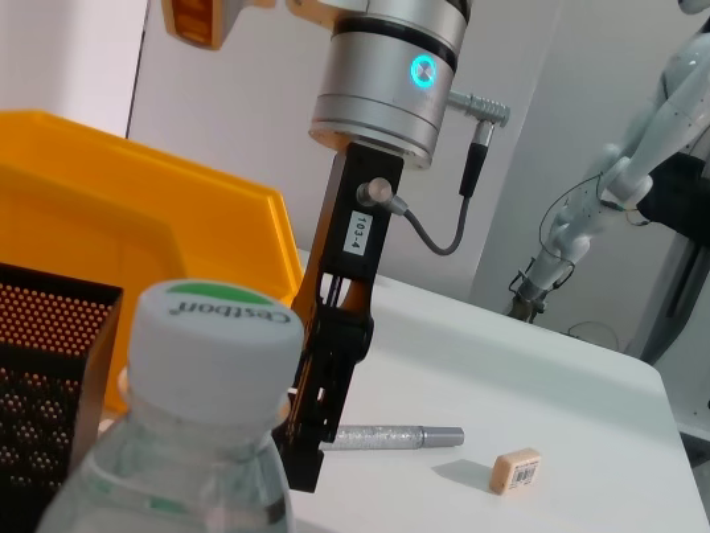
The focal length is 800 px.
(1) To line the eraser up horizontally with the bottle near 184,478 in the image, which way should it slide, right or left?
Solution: left
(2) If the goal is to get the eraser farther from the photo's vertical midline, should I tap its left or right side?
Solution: left
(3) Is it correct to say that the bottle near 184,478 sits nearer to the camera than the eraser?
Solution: yes
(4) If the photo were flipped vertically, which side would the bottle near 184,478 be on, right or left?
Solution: left
